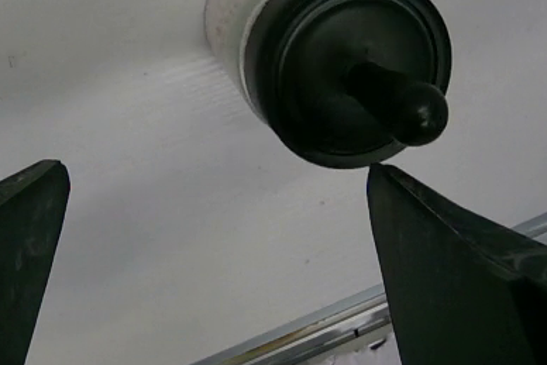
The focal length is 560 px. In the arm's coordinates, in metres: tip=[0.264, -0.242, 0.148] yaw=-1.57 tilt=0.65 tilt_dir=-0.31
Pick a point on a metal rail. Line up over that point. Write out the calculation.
Metal rail: at (330, 333)
Spot straight below the gripper: (166, 79)
Error right in the image ≈ 0.096 m
Error up in the image ≈ -0.166 m
Image right, in the arm's axes = (cos(yaw), sin(yaw)) = (cos(-1.57), sin(-1.57)) = (0.001, -1.000)
Image up, in the arm's axes = (-sin(yaw), cos(yaw)) = (1.000, 0.001)
Move = error right × image right + error up × image up = 0.096 × (0.001, -1.000) + (-0.166) × (1.000, 0.001) = (-0.166, -0.096) m
New position = tip + move = (0.264, -0.242) + (-0.166, -0.096) = (0.098, -0.338) m
Length of the move = √((-0.166)² + (-0.096)²) = 0.192 m
Already lined up (within 0.02 m)? 0.192 ≥ 0.02, so no
